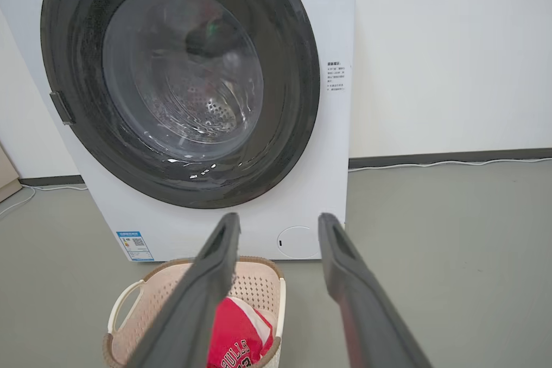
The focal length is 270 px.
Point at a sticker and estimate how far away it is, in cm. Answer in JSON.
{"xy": [336, 71], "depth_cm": 46.5}
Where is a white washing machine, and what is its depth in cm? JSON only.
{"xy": [191, 70], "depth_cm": 51.7}
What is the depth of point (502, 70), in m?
0.959
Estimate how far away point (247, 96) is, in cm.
51.6
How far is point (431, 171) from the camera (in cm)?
110.2
